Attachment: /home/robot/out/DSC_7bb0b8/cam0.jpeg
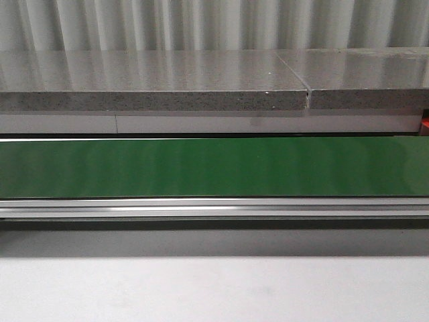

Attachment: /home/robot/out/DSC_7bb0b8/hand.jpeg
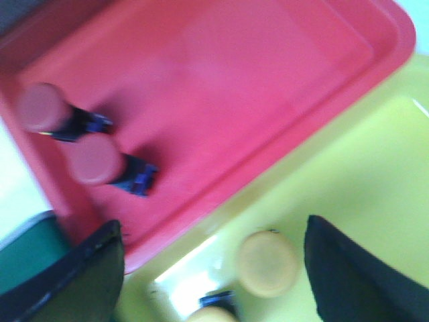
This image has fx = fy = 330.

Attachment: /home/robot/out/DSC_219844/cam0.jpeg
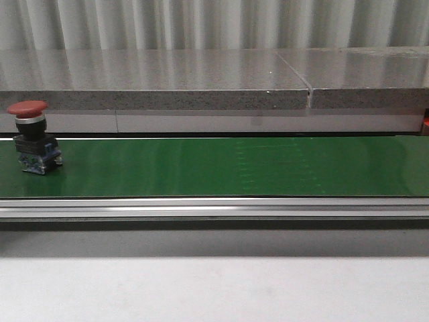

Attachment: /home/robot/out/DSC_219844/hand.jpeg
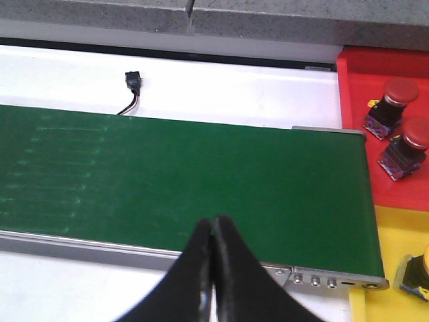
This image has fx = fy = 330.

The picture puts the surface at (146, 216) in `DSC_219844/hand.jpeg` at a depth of 312 mm.
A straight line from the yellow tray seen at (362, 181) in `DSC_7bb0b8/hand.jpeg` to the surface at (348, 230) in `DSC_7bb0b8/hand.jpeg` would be 41 mm long.
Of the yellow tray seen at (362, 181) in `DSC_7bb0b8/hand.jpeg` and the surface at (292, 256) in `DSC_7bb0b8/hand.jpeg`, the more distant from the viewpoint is the yellow tray seen at (362, 181) in `DSC_7bb0b8/hand.jpeg`.
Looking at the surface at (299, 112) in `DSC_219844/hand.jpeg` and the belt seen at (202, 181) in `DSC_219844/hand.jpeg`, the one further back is the surface at (299, 112) in `DSC_219844/hand.jpeg`.
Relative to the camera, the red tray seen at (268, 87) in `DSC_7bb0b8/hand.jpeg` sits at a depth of 299 mm.
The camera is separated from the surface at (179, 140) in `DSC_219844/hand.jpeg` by 359 mm.
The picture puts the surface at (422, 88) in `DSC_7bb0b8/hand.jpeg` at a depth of 276 mm.
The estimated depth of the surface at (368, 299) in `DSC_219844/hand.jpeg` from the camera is 326 mm.
